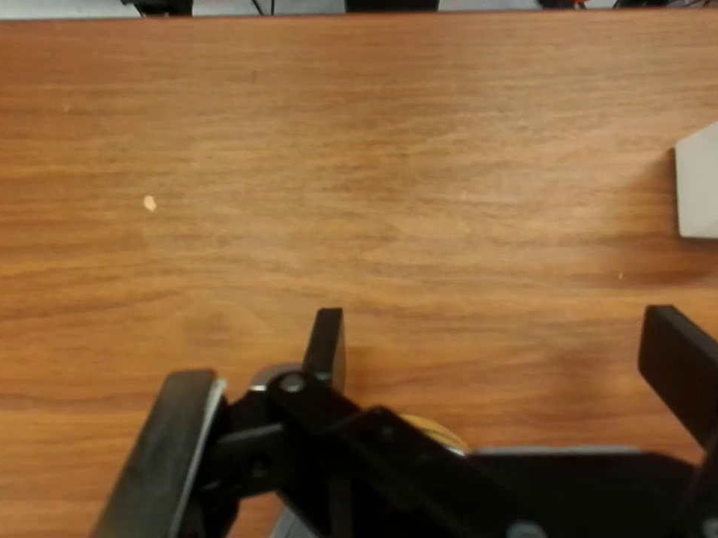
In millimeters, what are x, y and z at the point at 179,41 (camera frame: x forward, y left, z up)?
(214, 67, 86)

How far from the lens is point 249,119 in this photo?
0.680 feet

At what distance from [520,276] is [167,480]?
0.455ft

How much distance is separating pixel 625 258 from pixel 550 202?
0.033 meters

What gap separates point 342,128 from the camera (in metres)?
0.205

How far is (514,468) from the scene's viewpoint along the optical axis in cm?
9.0

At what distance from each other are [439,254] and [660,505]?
123 millimetres

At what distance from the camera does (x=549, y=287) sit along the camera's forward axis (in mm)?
191

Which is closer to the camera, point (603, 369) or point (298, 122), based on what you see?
point (603, 369)

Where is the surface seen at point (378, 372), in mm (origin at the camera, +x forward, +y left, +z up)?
(190, -7, -36)

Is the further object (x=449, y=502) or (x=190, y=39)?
(x=190, y=39)

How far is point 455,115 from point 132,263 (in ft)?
0.422

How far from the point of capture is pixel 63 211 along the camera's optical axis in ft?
0.676

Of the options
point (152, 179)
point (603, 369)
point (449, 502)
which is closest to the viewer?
point (449, 502)

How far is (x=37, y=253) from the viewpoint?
204 mm

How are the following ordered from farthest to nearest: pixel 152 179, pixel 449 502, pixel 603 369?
pixel 152 179 → pixel 603 369 → pixel 449 502

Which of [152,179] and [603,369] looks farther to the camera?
[152,179]

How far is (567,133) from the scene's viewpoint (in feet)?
0.653

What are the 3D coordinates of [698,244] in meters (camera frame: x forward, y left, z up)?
(0.189, -0.123, 0.009)

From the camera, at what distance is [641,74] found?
0.201 m

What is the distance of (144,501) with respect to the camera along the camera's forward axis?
85 mm

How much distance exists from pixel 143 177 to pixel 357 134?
0.260 feet

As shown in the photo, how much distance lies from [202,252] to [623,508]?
0.522 ft
